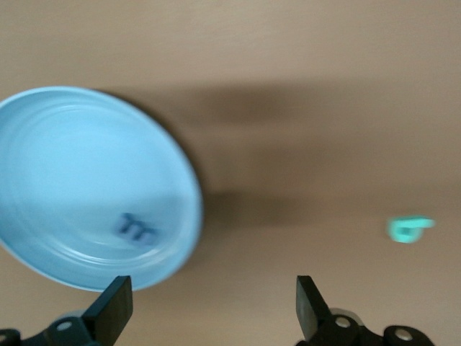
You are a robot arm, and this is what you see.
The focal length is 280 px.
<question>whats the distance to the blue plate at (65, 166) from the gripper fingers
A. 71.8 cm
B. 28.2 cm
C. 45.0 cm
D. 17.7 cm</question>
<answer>D.</answer>
